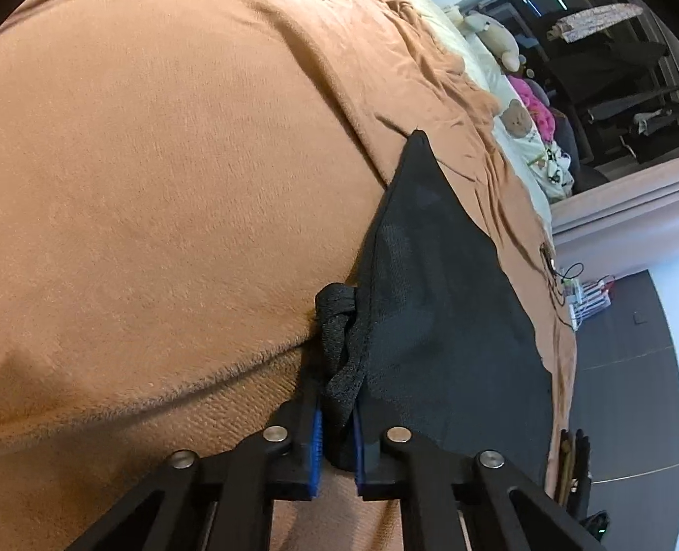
The depth of the spot at pixel 577,199 is 48.7 inches.
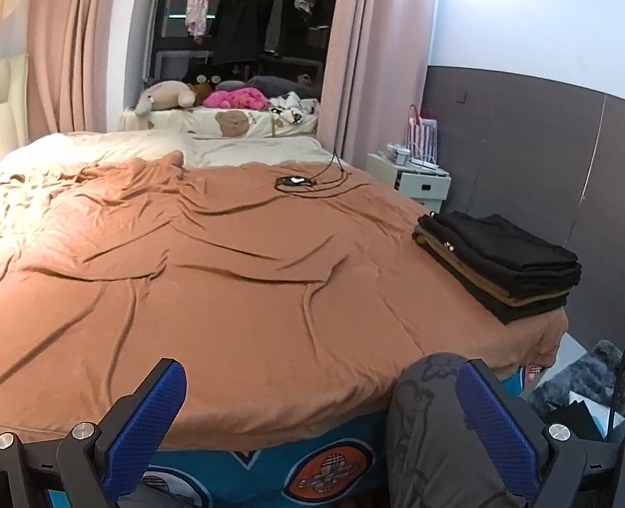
The depth of the spot at pixel 356,308 is 20.6 inches.
